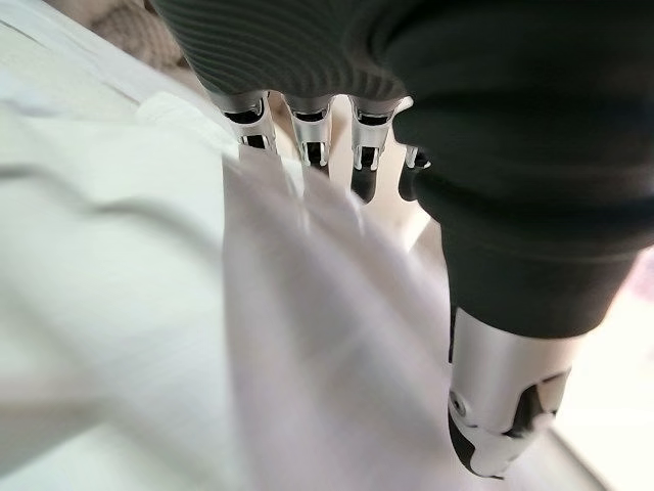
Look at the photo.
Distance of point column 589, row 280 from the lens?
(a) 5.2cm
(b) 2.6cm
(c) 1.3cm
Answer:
(a)
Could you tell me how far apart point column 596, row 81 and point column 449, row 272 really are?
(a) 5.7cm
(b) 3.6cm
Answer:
(b)
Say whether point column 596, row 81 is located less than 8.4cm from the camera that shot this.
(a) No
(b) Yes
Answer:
(b)
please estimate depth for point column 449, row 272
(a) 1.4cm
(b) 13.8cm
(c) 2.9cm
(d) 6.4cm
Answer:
(d)
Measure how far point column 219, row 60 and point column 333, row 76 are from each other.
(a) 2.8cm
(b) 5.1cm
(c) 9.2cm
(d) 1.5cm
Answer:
(a)
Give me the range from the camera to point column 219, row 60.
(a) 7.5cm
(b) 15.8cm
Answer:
(a)
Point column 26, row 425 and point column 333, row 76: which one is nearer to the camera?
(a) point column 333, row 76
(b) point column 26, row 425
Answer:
(a)
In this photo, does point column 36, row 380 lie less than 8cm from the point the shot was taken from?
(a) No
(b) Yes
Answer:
(a)
